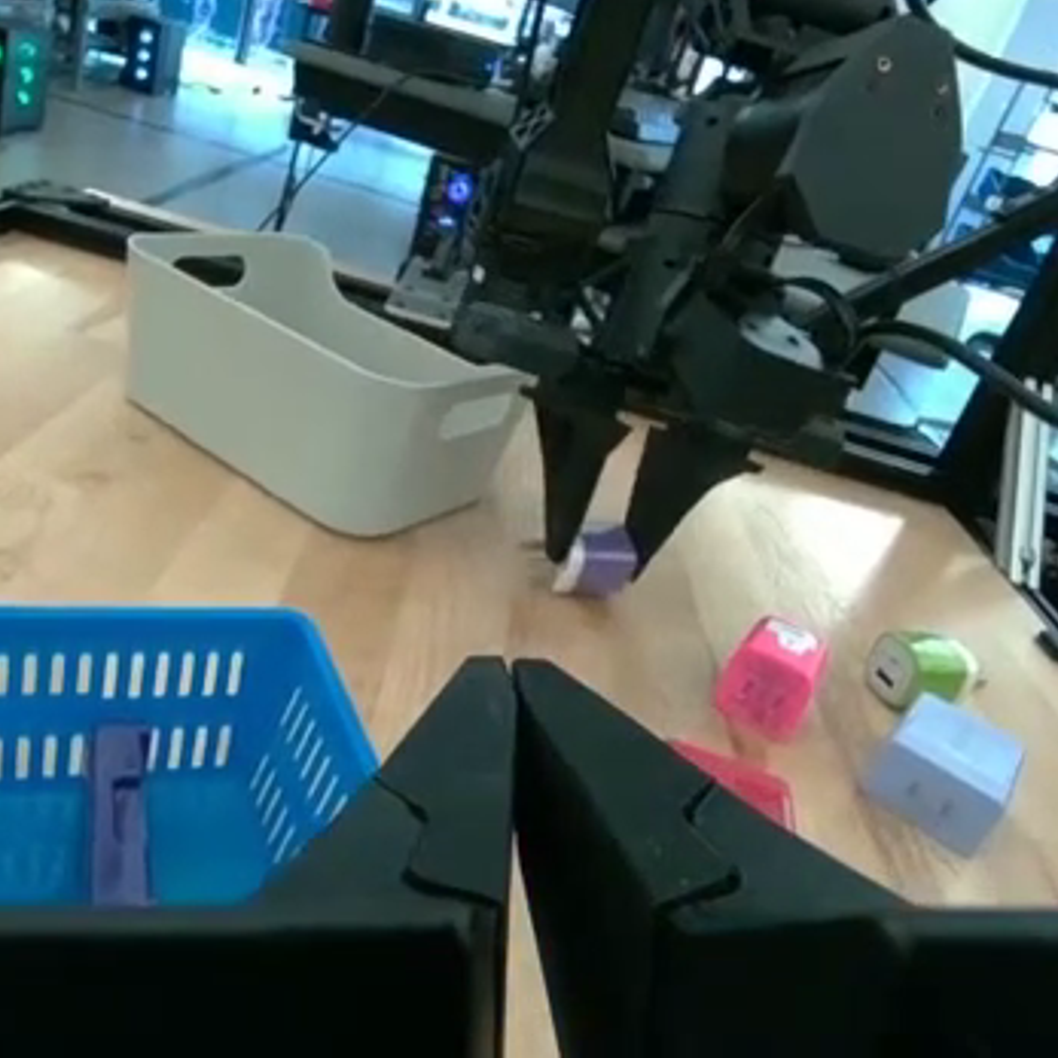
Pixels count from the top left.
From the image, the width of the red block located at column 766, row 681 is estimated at 1.3 in.
